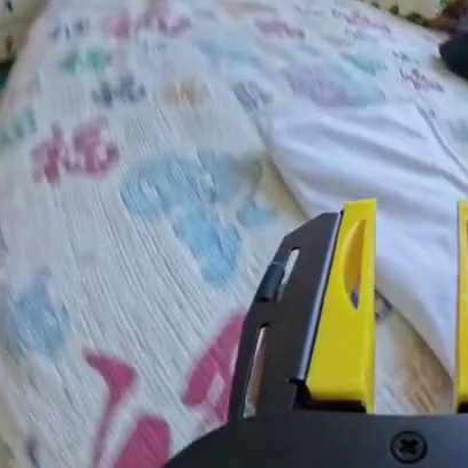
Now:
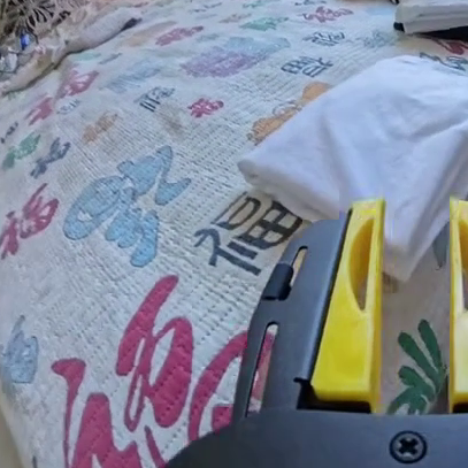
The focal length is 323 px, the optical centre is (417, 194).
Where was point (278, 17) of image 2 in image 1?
[378, 63]
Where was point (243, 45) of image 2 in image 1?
[343, 78]
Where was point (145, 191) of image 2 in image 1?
[226, 199]
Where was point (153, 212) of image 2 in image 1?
[234, 228]
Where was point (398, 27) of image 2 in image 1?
out of view
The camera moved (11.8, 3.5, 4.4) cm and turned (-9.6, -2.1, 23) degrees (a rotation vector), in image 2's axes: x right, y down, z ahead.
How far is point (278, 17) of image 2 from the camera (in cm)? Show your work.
In image 1: (378, 63)
Lens distortion: too large to triangulate
Depth ≈ 68.4 cm
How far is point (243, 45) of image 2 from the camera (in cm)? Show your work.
In image 1: (343, 78)
Lens distortion: too large to triangulate
Depth ≈ 56.0 cm
